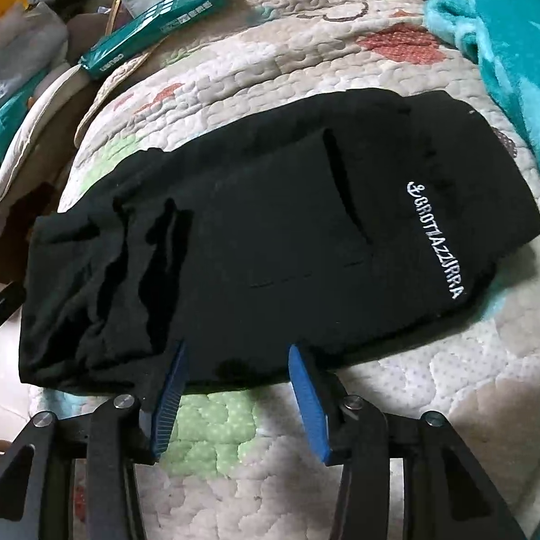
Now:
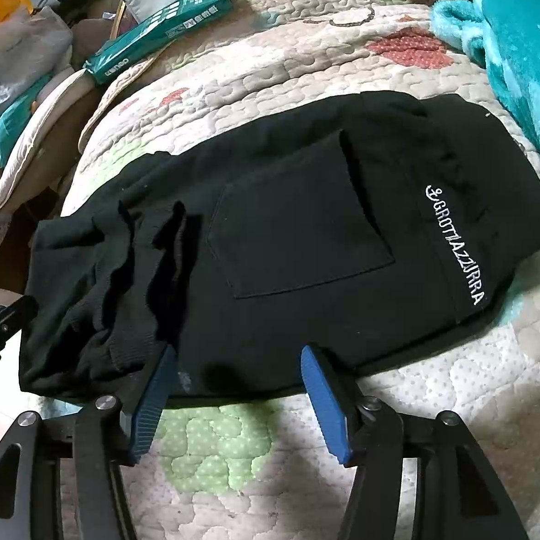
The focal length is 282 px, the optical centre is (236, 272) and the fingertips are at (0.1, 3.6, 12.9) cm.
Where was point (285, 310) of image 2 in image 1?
[269, 302]
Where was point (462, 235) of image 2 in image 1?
[443, 231]
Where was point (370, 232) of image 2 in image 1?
[352, 228]
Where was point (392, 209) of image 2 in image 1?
[373, 205]
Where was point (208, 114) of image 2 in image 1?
[200, 110]
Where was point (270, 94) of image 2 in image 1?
[261, 90]
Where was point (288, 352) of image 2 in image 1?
[276, 343]
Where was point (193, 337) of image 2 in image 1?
[185, 327]
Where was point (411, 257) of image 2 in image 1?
[392, 251]
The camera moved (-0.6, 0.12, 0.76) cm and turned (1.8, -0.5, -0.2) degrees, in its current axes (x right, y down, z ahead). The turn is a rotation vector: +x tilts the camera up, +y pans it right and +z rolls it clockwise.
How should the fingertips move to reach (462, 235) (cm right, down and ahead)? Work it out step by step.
Match in image 1: (443, 231)
Lens distortion: too large to triangulate
Depth ≈ 10.0 cm
Right of the camera ≈ 10.6 cm
Down from the camera ≈ -1.7 cm
Offset = (right, down, depth) − fingertips = (10.6, -1.7, 10.0) − (0.1, 3.6, 12.9) = (10.5, -5.3, -2.9) cm
Is that point where the fingertips would close? no
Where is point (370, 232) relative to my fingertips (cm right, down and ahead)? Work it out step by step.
Match in image 1: (352, 228)
Lens distortion: too large to triangulate
Depth ≈ 12.5 cm
Right of the camera ≈ 6.5 cm
Down from the camera ≈ -1.9 cm
Offset = (right, down, depth) − fingertips = (6.5, -1.9, 12.5) − (0.1, 3.6, 12.9) = (6.4, -5.5, -0.4) cm
Is that point where the fingertips would close? no
